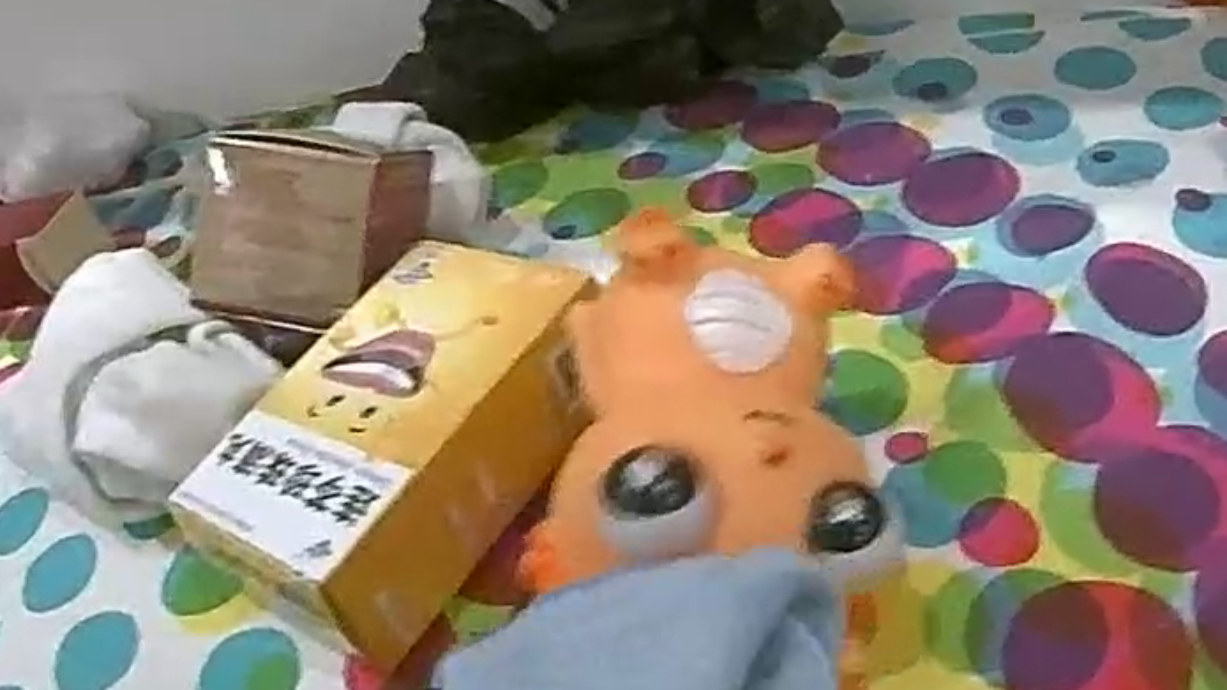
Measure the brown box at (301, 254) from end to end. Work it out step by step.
Actual span ≈ 4.3 cm
Opposite edges: (292, 322), (319, 131)
Span in pixels = sqrt((319 - 292)^2 + (322 - 131)^2) = 193 px
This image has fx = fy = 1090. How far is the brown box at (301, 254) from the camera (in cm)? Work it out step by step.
Depth = focal length * actual span / span in pixels = 1090 * 4.3 / 193 = 24.3 cm
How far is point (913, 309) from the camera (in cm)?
22.6
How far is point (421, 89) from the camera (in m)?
0.320
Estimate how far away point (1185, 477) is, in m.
0.175
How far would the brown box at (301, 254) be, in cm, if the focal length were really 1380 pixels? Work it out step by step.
Depth = focal length * actual span / span in pixels = 1380 * 4.3 / 193 = 30.7 cm
